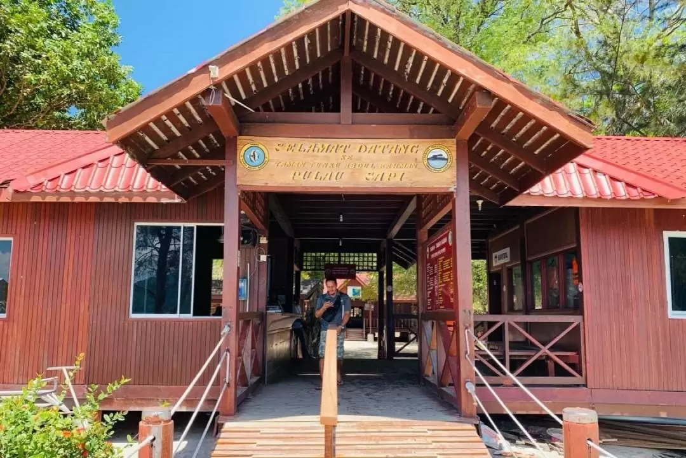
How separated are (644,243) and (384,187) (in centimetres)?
441

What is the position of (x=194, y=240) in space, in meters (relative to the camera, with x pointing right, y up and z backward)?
(-2.19, -0.16, -8.09)

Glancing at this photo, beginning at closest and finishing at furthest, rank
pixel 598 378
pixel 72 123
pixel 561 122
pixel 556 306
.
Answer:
pixel 561 122 → pixel 598 378 → pixel 556 306 → pixel 72 123

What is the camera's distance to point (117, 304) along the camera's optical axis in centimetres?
795

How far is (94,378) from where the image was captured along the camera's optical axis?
7.78 meters

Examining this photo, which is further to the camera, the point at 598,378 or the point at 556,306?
the point at 556,306

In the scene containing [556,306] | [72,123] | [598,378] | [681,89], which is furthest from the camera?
[72,123]

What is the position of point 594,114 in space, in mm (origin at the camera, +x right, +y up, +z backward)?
(7420, 3378, -16156)

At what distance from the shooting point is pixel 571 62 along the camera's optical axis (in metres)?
16.5

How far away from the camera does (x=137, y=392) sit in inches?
302

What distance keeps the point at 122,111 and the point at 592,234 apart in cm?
655

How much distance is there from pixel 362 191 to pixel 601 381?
453 centimetres

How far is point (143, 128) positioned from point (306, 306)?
1368 centimetres

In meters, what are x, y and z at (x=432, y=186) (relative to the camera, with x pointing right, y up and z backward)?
(1.01, 0.48, -6.18)

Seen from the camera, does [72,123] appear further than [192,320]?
Yes

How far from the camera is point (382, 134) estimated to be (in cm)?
627

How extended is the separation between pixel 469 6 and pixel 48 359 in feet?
61.6

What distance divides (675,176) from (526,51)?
40.2 ft

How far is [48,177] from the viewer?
7535 mm

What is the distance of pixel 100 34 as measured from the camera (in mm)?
20953

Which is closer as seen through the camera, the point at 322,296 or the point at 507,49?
the point at 322,296

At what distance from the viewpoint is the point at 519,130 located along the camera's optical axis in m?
6.18

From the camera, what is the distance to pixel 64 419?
412 centimetres
